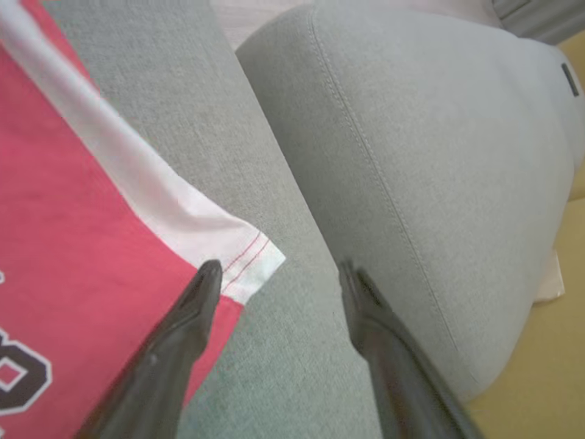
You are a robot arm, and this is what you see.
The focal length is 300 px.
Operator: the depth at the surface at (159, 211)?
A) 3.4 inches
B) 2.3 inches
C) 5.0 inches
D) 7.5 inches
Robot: C
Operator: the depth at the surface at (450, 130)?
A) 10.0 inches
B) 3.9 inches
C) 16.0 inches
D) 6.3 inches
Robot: C
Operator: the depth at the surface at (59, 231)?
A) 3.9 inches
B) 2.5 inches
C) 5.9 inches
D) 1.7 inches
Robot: A
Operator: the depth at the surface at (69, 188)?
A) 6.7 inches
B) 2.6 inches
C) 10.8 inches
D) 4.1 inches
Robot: D
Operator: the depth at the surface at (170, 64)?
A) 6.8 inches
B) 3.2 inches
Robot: A
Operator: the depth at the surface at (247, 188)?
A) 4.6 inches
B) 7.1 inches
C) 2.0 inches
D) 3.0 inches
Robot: B
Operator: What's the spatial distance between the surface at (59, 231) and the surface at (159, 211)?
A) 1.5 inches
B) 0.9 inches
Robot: A
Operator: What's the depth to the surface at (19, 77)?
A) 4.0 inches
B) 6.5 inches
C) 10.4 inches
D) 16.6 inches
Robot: A
